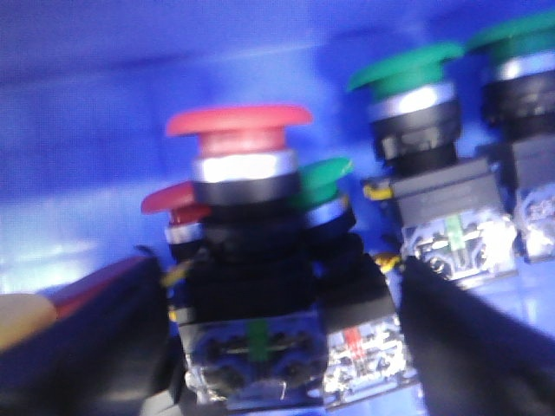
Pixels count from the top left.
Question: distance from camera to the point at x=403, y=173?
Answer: 142 mm

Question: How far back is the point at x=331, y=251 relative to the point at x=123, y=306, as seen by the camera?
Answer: 49 mm

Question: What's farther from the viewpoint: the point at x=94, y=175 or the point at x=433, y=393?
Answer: the point at x=94, y=175

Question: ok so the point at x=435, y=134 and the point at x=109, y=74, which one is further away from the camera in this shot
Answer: the point at x=109, y=74

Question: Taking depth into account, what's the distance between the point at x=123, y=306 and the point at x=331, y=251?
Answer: 69 mm

